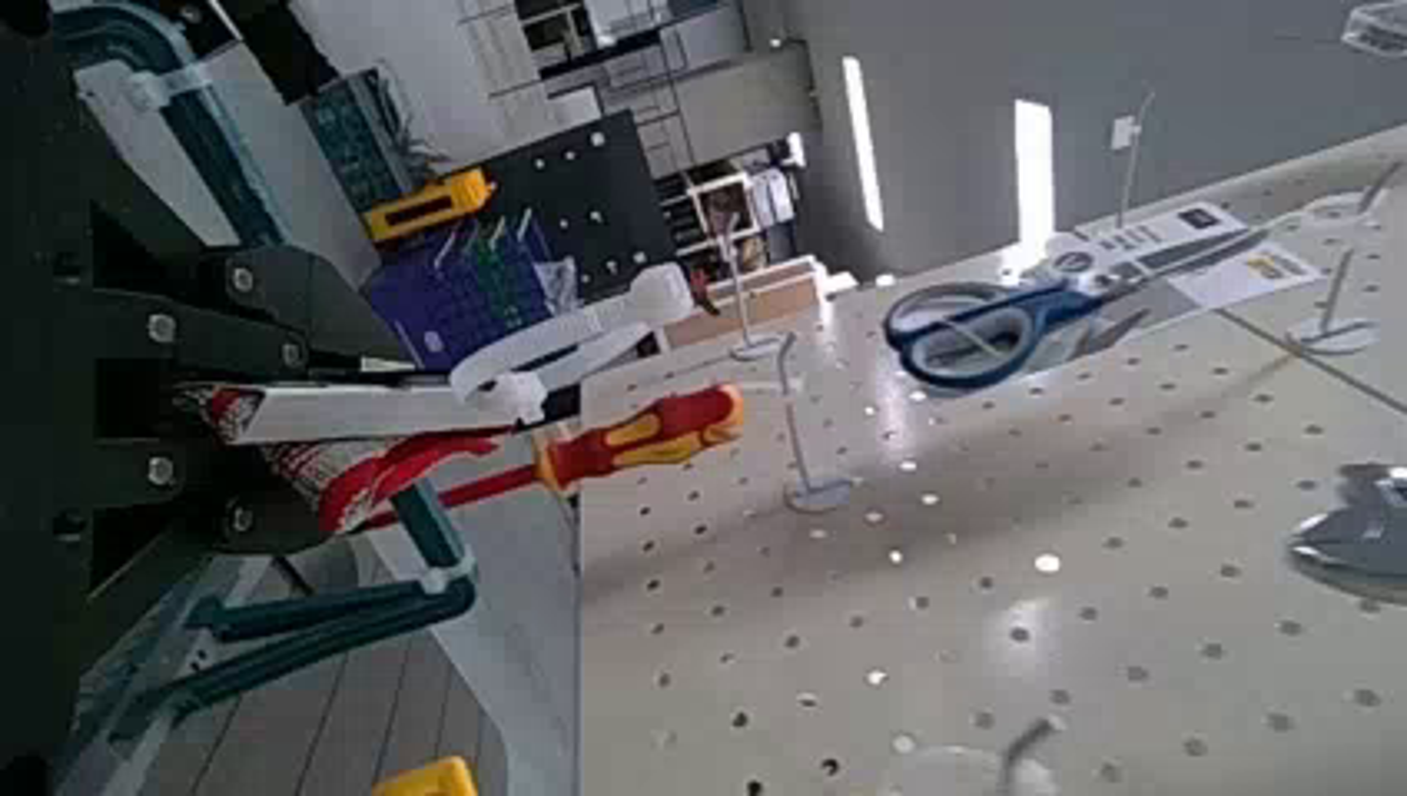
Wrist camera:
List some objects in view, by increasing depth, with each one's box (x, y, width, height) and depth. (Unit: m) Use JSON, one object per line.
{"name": "shiny metal object", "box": [996, 716, 69, 80], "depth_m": 0.251}
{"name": "blue handled scissors", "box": [883, 229, 385, 162], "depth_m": 0.326}
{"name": "shiny metal object", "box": [1288, 163, 116, 192], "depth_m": 0.376}
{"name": "shiny metal object", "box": [777, 332, 76, 182], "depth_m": 0.381}
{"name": "shiny metal object", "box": [717, 216, 66, 146], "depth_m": 0.532}
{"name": "yellow plastic object", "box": [365, 169, 129, 73], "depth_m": 2.882}
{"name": "black pegboard", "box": [481, 113, 193, 189], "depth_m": 3.269}

